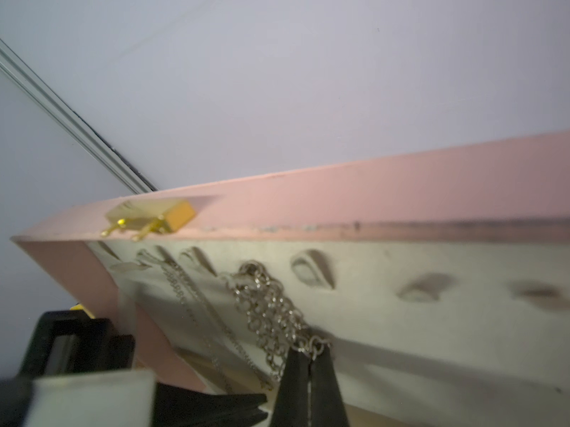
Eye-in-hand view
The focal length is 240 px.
<question>how far is it the surface at (308, 375) to the surface at (280, 154)
[centimeters] Roughly is fine. Don't use digits.</question>
<answer>Thirty-eight centimetres</answer>
<question>I'd like to know the distance between the surface at (188, 289) and the surface at (53, 82). [centimeters] Roughly is fine. Don't use digits.</question>
<answer>Sixty centimetres</answer>
<question>Give me the depth of the surface at (280, 154). [centimeters] Roughly is fine. Don't use digits.</question>
<answer>Forty-two centimetres</answer>
<question>If I'm looking through this camera, how far away is the surface at (76, 45), in centimeters? Roughly is fine. Don't use digits.</question>
<answer>Forty-one centimetres</answer>
<question>What depth would a depth sensor at the camera report for the surface at (15, 176), in centimeters? Roughly is fine. Don't use digits.</question>
<answer>Forty-seven centimetres</answer>
